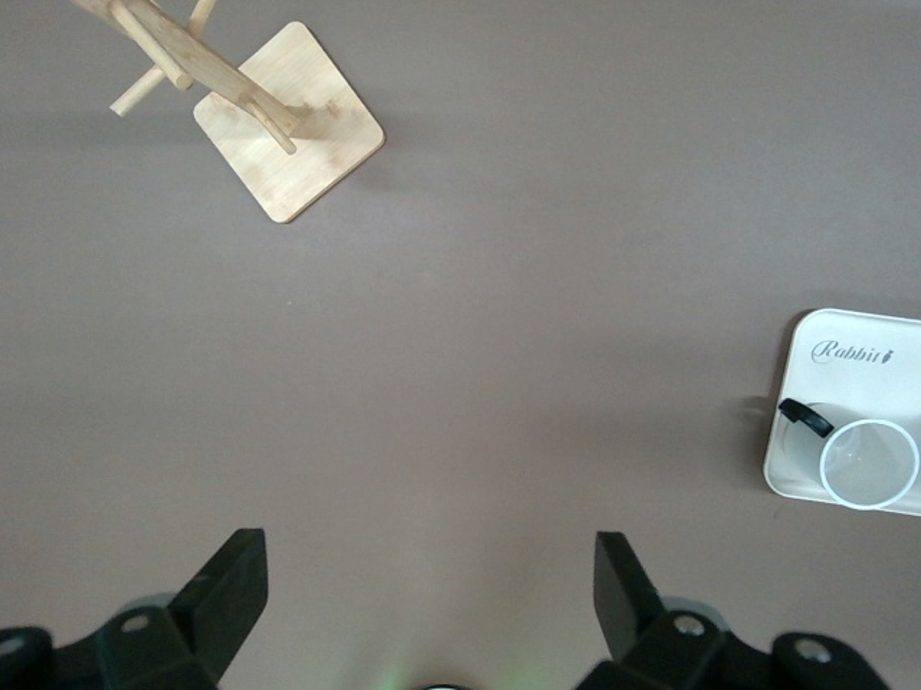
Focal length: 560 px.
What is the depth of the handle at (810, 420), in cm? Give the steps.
Real size ≈ 5.9 cm
Opposite edges: (781, 404), (831, 431)
Size in pixels = sqrt((831 - 781)^2 + (431 - 404)^2) = 57 px
Distance = focal length * real size / size in pixels = 560 * 5.9 / 57 = 58.0 cm
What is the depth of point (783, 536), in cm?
66.2
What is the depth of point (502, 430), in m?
0.663
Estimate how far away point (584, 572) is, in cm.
68.2
